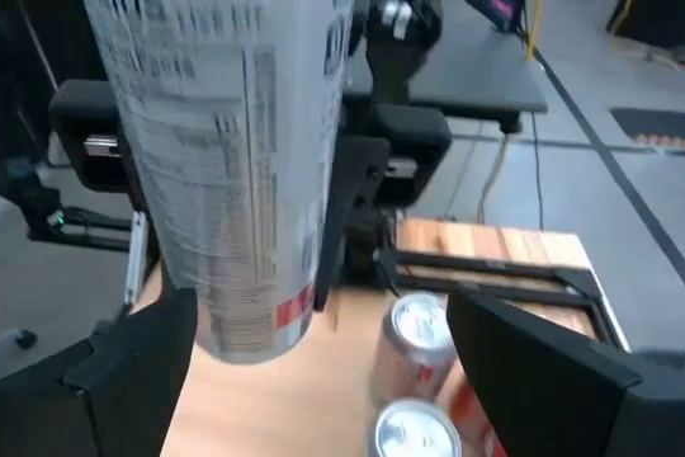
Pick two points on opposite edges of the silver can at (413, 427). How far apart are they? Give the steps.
True size ≈ 5.3 cm
Endpoints: (374, 427), (453, 427)
Size in pixels = 453 − 374 = 79 px
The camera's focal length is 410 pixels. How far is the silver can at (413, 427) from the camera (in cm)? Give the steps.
Distance from the camera = focal length × true size ÷ size in pixels = 410 × 5.3 ÷ 79 = 27.5 cm
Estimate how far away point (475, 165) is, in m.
2.322
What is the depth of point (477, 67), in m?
0.997
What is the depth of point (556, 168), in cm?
233.3
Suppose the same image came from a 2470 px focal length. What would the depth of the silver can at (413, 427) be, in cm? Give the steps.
Distance from the camera = focal length × true size ÷ size in pixels = 2470 × 5.3 ÷ 79 = 165.7 cm
